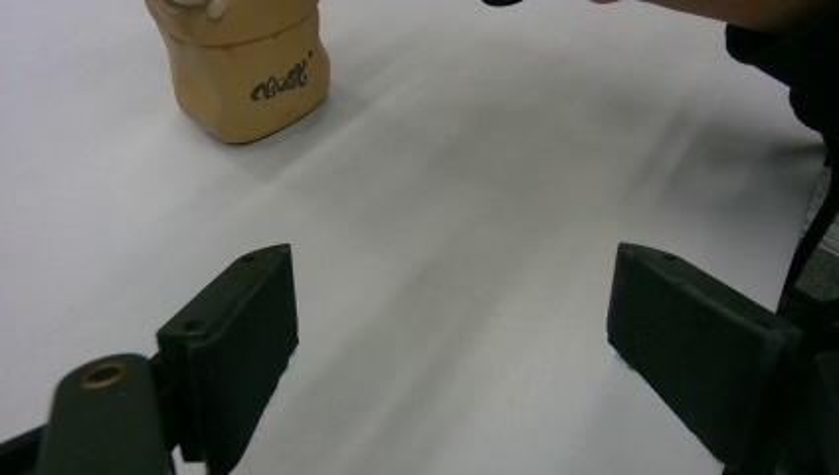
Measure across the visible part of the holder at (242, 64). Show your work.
Actual span ≈ 7.9 cm
Edges: (171, 72), (329, 72)
Apparent span = 329 - 171 = 158 px
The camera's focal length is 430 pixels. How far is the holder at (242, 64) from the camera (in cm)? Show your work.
Depth = focal length × actual span / apparent span = 430 × 7.9 / 158 = 21.5 cm
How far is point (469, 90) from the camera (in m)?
0.275
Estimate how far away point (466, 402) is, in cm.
17.4
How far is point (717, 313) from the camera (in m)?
0.071
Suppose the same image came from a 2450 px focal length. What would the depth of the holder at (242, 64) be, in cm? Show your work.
Depth = focal length × actual span / apparent span = 2450 × 7.9 / 158 = 122.5 cm
